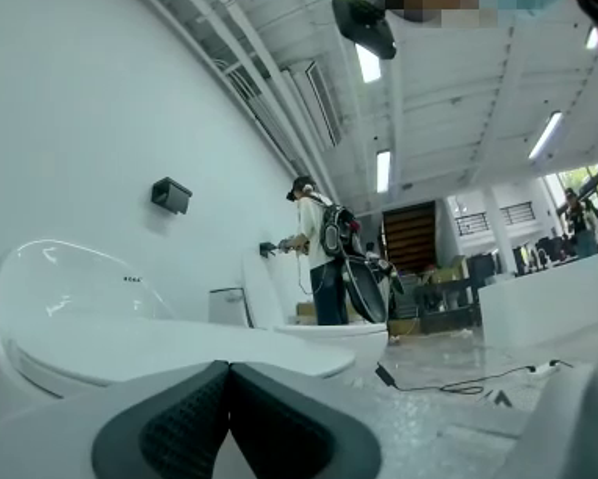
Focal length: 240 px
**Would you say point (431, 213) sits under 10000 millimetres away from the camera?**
yes

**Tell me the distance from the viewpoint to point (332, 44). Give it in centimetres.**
208.3 centimetres

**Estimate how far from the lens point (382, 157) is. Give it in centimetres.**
343.0 centimetres

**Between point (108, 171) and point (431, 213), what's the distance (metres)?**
6.352 metres

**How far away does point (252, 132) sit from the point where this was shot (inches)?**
96.2 inches

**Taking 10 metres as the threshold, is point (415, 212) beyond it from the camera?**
no

